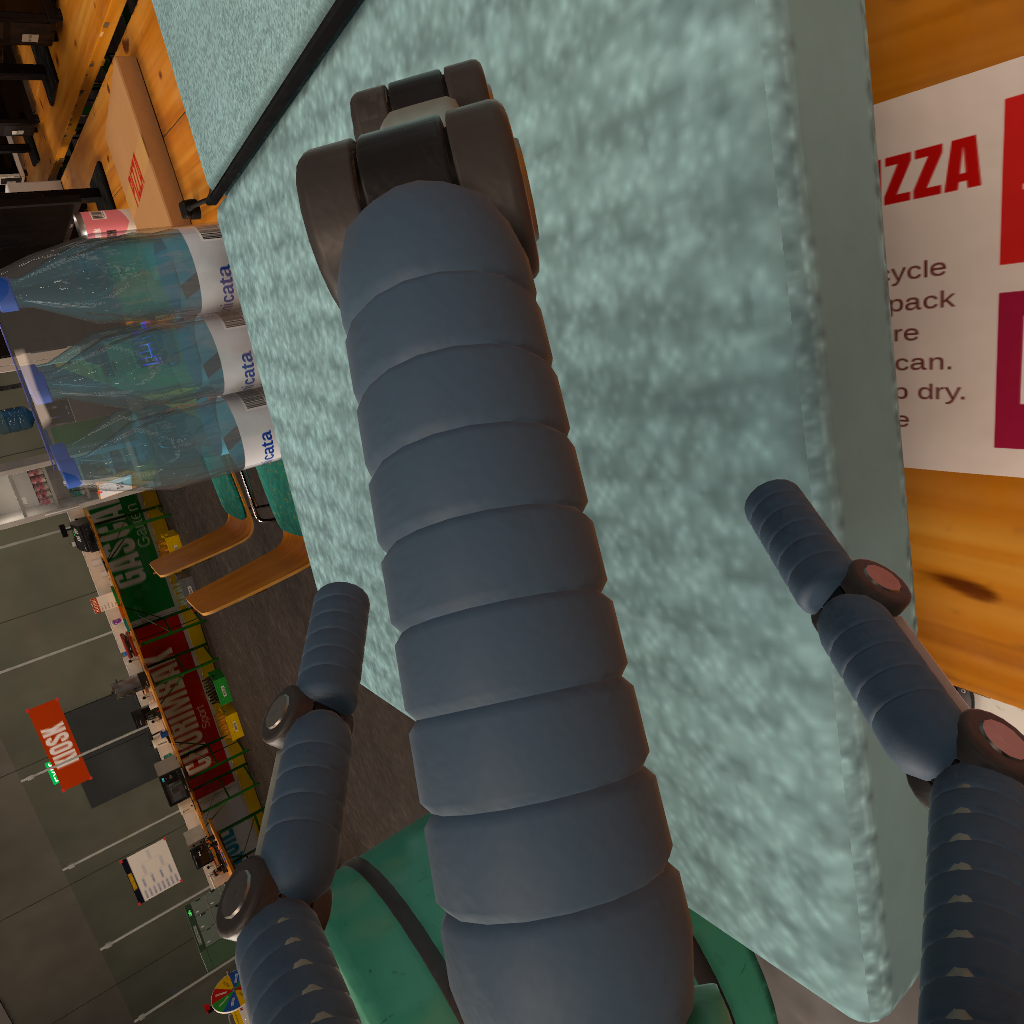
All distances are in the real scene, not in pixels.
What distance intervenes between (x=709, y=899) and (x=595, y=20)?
42.7 centimetres

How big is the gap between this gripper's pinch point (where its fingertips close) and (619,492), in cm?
17.8

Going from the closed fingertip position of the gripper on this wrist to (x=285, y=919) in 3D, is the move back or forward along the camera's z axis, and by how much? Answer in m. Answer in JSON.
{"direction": "back", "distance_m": 0.046}

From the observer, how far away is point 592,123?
0.295 m

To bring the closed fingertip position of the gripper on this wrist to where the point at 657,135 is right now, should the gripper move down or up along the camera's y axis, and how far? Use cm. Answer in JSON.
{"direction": "up", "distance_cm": 13.0}

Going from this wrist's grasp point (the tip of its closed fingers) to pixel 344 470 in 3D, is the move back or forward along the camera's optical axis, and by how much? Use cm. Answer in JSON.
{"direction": "forward", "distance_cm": 47.4}

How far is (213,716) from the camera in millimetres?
10271

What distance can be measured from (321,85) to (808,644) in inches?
18.59

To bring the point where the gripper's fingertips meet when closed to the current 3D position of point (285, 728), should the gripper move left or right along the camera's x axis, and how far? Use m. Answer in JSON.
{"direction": "left", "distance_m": 0.056}

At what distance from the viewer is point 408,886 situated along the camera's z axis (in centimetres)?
51.9

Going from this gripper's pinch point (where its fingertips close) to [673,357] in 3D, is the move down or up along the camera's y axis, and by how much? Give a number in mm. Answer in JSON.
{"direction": "up", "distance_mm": 49}

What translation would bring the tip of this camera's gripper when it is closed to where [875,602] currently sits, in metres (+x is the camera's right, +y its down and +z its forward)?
(0.077, 0.036, -0.023)

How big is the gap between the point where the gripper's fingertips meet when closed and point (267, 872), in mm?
108

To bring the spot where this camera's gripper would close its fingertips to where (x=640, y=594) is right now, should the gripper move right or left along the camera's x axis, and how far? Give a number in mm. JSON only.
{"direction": "right", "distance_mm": 63}

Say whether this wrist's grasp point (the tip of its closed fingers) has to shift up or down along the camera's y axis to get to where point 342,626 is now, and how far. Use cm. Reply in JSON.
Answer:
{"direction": "down", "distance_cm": 4.7}

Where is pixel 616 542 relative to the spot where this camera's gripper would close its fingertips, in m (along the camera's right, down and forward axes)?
(0.051, 0.032, 0.183)

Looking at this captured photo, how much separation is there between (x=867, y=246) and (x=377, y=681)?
623 millimetres

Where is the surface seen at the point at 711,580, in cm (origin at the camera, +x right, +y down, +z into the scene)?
(9.0, 3.1, 31.2)

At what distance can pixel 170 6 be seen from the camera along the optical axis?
0.666 m

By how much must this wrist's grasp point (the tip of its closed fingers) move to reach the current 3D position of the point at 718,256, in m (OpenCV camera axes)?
(0.075, -0.080, 0.088)
